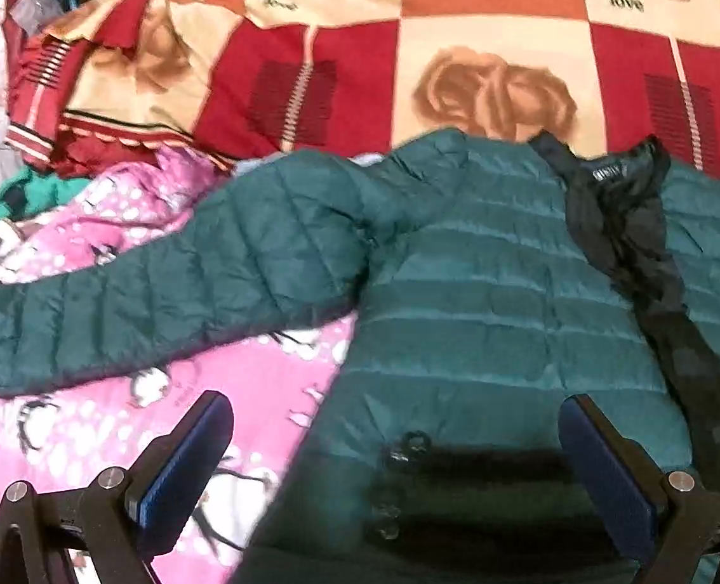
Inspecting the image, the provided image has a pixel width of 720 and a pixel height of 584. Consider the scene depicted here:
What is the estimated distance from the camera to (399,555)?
0.126 metres

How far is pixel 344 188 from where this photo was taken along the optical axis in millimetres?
304

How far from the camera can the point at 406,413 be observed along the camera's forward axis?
7.22 inches

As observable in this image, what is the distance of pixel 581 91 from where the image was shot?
0.384 meters

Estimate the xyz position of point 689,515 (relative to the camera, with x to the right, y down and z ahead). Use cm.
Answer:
(6.2, 4.4, 4.5)

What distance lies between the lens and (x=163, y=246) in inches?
12.72

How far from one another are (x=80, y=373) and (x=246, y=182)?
208 mm

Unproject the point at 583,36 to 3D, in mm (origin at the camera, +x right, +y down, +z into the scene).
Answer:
(285, -341, 373)

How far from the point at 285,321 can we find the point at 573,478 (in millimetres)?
199

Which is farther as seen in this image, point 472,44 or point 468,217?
point 472,44

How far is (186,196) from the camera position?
0.453m

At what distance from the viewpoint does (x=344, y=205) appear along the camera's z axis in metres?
0.298

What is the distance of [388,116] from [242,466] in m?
0.429

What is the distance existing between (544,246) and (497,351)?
0.134m

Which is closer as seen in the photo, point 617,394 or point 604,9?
point 617,394

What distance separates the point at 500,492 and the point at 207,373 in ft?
0.615

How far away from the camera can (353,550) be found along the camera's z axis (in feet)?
0.421

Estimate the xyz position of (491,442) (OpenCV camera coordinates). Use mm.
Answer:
(60, 70, 165)

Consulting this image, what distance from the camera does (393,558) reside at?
125 millimetres

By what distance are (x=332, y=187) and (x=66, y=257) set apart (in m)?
0.306

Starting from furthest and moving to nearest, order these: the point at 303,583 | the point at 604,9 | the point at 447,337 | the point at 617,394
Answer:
the point at 604,9
the point at 447,337
the point at 617,394
the point at 303,583

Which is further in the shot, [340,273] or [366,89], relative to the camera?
[366,89]

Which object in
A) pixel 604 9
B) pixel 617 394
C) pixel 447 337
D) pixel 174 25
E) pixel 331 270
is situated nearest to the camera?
pixel 617 394
